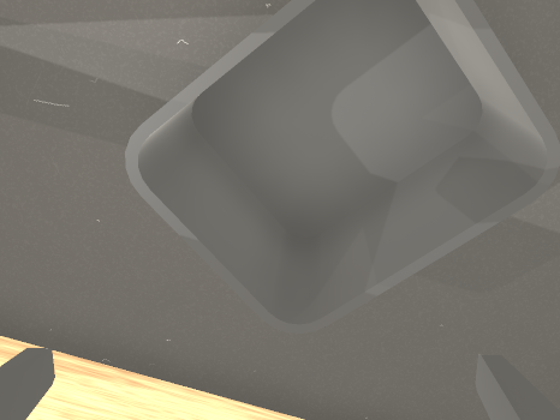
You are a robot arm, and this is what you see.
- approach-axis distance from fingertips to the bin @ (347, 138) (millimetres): 142
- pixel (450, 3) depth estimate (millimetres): 158
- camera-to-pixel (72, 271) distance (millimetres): 281
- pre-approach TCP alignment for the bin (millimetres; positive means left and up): (-31, +33)
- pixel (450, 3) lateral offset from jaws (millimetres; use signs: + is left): -60
